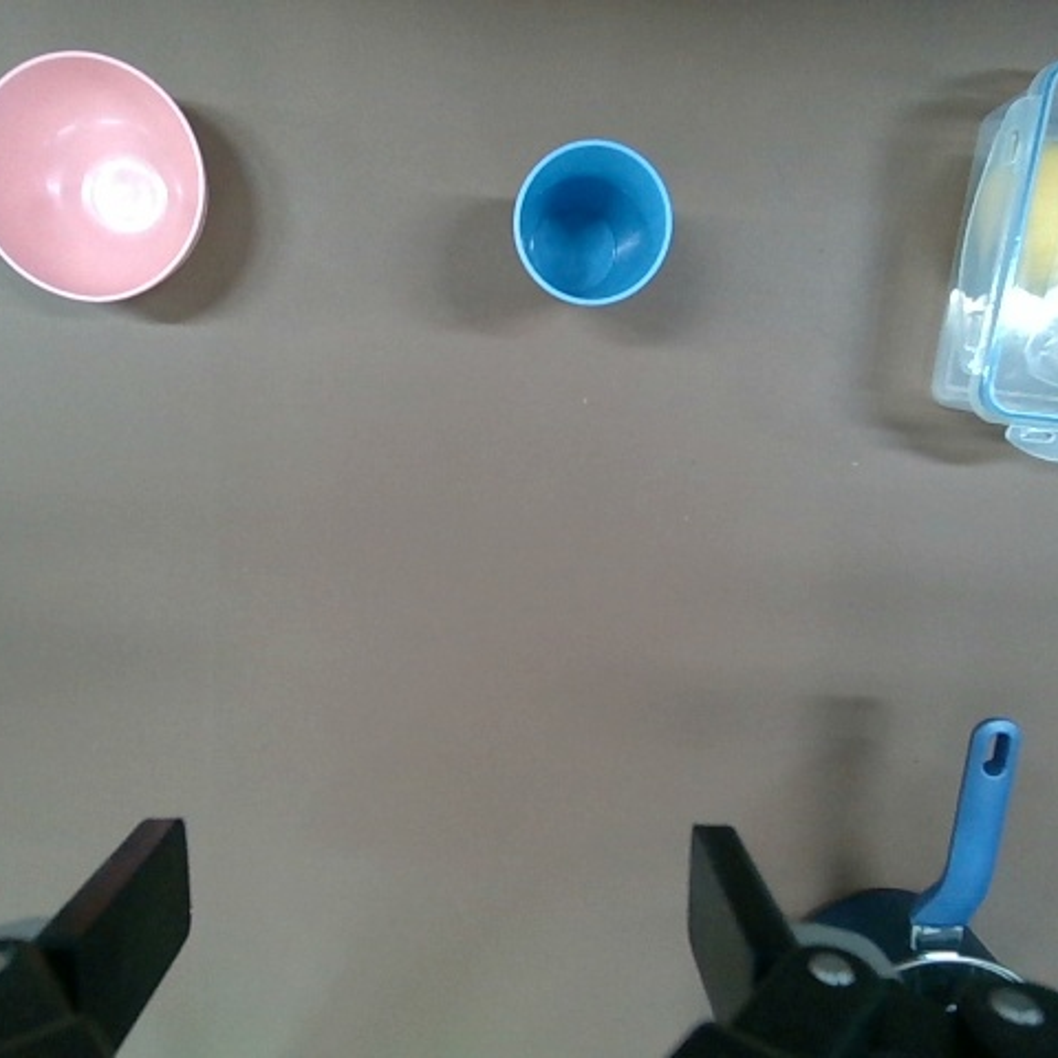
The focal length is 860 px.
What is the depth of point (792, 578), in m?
0.592
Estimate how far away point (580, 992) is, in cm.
65.4
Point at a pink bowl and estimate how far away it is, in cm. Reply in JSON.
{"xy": [84, 166], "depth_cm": 52.2}
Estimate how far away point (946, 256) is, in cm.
55.2
